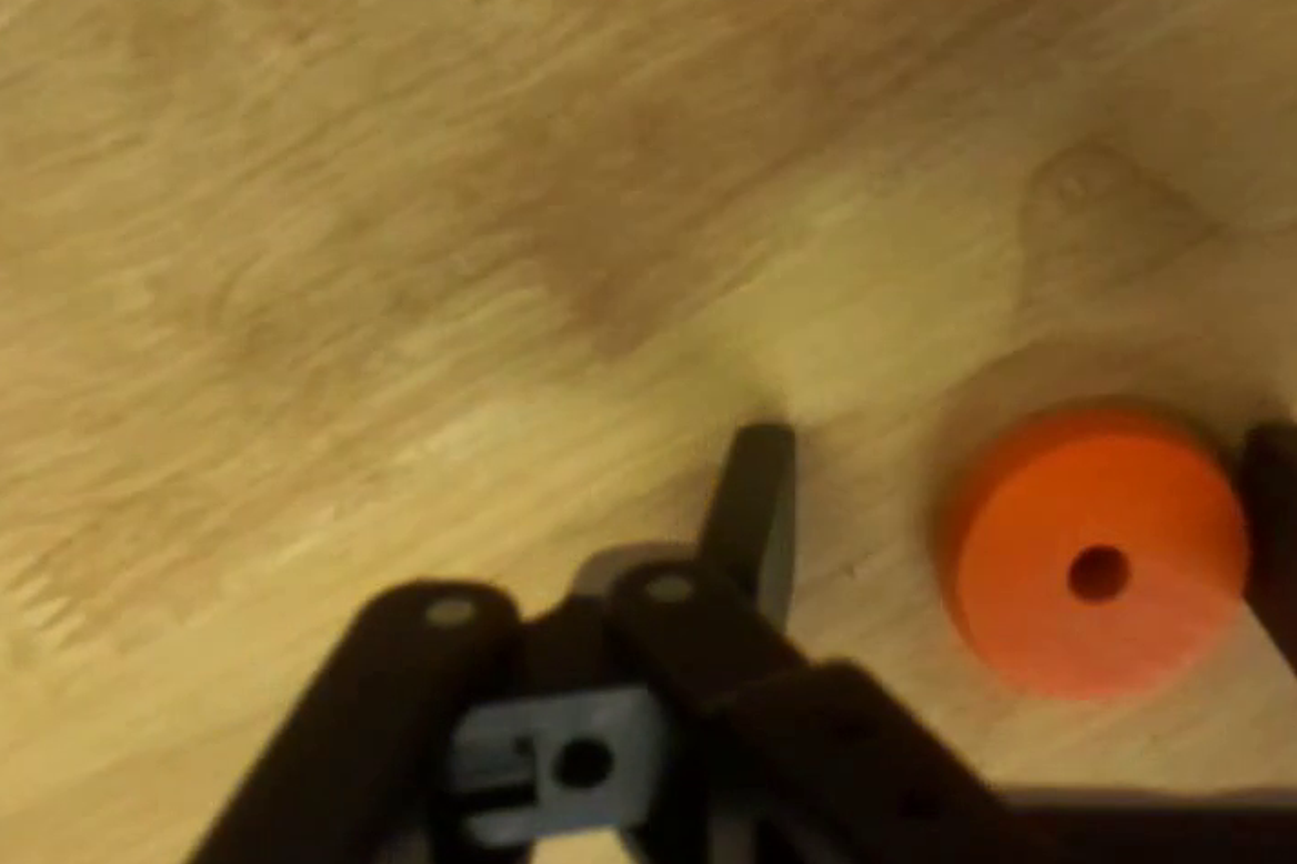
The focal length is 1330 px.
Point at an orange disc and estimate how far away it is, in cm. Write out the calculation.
Position in the image: (1094, 542)
Edges: (943, 571), (1247, 533)
Size in the image = √((1247 - 943)² + (571 - 533)²) = 306 px
Real size ≈ 3.6 cm
Distance from the camera = focal length × real size / size in the image = 1330 × 3.6 / 306 = 15.6 cm
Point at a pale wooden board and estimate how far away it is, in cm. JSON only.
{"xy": [350, 97], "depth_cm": 15.1}
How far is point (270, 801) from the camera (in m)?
0.093
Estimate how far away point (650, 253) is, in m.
0.158
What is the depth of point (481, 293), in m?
0.158
